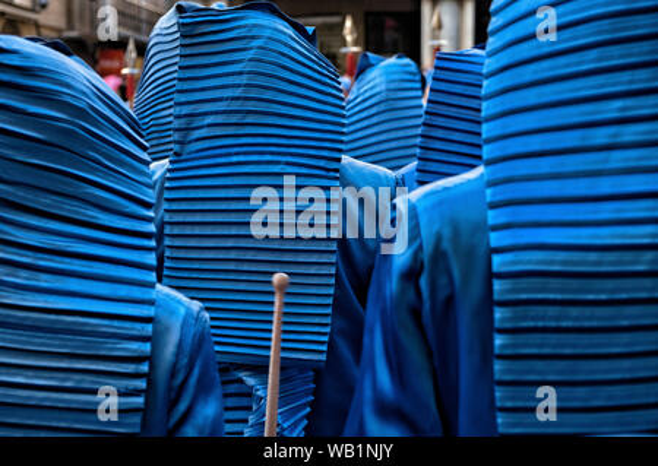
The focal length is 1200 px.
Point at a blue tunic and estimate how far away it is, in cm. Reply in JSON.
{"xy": [430, 323], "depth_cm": 201.1}
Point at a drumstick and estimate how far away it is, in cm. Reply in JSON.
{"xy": [275, 355], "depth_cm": 199.1}
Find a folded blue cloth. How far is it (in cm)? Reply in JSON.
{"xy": [385, 111], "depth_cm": 437.6}
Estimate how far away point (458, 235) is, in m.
2.002
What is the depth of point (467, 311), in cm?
200.0
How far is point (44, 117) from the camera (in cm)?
205.5
